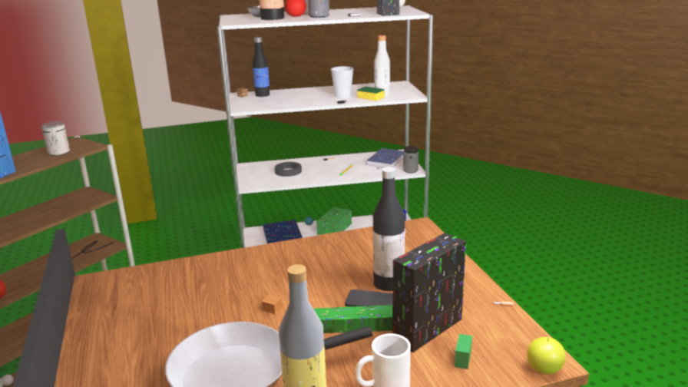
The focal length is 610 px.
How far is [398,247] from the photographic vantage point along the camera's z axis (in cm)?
143.9

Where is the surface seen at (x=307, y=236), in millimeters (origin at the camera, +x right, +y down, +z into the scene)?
(-161, 188, 2705)

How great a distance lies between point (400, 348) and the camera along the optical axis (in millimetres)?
1168

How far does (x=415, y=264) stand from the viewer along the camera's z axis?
1204 mm

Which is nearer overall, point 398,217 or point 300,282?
point 300,282

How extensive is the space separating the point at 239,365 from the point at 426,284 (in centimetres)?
41.1

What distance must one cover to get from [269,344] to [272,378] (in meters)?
0.090

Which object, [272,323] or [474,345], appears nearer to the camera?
[474,345]

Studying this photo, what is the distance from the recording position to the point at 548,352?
116.3 cm

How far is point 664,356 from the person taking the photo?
93.81 inches

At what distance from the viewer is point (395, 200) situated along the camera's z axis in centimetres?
141.2

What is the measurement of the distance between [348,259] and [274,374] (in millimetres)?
479

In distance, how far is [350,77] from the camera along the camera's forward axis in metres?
2.391

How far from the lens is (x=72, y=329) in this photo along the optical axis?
1375 mm

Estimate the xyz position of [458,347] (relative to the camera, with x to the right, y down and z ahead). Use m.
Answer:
(0.225, 0.304, 1.213)

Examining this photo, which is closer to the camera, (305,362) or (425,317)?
(305,362)

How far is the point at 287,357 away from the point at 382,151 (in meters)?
1.756
